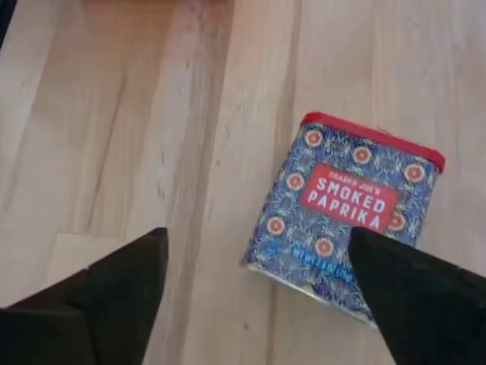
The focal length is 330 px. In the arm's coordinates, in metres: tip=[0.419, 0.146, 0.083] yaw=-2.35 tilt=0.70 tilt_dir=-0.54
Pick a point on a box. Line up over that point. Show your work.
Box: at (362, 163)
Going straight down, the gripper lands at: (273, 260)
Gap right in the image ≈ 0.043 m
Gap up in the image ≈ 0.037 m
Image right, in the arm's axes = (cos(yaw), sin(yaw)) = (cos(-2.35), sin(-2.35)) = (-0.703, -0.711)
Image up, in the arm's axes = (-sin(yaw), cos(yaw)) = (0.711, -0.703)
Move = gap right × image right + gap up × image up = 0.043 × (-0.703, -0.711) + 0.037 × (0.711, -0.703) = (-0.004, -0.057) m
New position = tip + move = (0.419, 0.146) + (-0.004, -0.057) = (0.415, 0.089) m
Distance to move = √((-0.004)² + (-0.057)²) = 0.057 m
Lined up before the move (within 0.02 m)? 0.057 ≥ 0.02, so no
